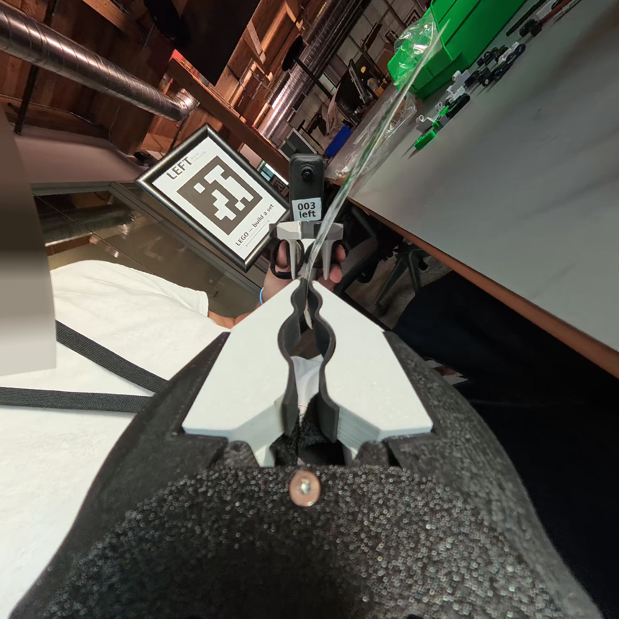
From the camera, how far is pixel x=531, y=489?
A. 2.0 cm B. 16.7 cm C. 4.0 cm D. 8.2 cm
B.
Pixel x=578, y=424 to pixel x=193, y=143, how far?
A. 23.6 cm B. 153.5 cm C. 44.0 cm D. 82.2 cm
D.
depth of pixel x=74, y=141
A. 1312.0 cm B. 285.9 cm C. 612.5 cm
B.
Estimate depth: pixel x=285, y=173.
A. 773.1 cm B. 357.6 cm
B.
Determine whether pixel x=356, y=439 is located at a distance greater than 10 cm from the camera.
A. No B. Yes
A.
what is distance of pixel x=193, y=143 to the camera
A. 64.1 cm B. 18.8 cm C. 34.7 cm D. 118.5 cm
A.
